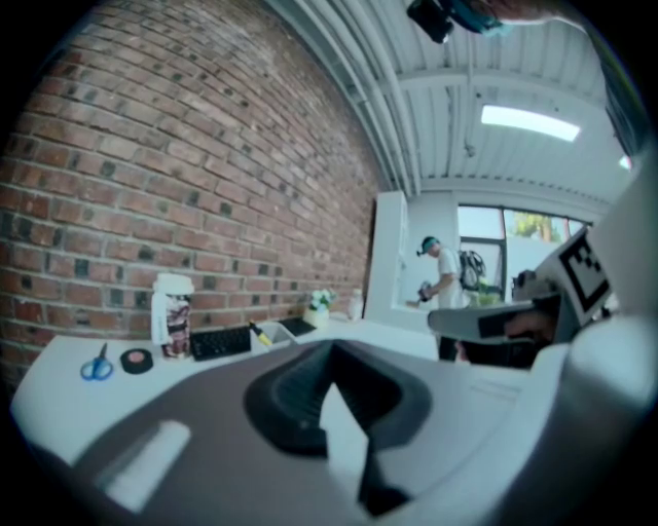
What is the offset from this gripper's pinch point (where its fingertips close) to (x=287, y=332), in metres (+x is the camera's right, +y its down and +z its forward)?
(-0.119, 0.128, 0.270)

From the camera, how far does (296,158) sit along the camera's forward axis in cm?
63.1

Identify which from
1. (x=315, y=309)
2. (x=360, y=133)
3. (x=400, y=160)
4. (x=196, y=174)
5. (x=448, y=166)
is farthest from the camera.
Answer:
(x=448, y=166)

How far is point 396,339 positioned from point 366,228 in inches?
43.10

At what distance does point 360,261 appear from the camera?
4.550 ft

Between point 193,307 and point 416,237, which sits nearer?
point 193,307

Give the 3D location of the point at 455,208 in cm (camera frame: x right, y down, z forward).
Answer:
(215.2, -94.8, 213.0)

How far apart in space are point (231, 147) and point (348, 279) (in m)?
1.055

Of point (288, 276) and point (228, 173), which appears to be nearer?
point (228, 173)

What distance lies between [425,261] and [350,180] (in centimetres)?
191.2

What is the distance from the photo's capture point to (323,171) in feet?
2.656

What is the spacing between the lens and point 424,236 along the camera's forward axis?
2.328 m

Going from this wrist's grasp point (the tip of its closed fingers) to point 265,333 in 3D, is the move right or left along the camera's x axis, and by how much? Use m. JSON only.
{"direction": "left", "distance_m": 0.178}

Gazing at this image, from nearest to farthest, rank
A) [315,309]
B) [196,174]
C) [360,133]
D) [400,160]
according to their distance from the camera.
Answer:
[196,174] → [315,309] → [360,133] → [400,160]

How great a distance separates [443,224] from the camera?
220.2 centimetres

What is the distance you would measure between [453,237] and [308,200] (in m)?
2.523

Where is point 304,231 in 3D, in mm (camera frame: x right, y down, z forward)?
(-121, -154, 736)

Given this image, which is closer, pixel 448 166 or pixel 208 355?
pixel 208 355

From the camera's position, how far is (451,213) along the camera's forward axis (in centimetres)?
215.3

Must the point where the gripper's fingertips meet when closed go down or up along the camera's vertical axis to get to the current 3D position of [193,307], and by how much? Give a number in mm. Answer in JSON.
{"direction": "down", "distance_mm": 75}

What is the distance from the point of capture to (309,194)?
0.740 m

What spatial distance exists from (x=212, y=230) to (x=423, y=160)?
2859mm

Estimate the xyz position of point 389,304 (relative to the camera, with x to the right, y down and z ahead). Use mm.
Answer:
(537, 374, 1325)

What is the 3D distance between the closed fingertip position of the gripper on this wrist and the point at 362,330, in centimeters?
62.9

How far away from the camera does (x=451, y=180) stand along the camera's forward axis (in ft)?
6.927

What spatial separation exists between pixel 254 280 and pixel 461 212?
326.9 cm

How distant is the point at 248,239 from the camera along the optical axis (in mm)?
495
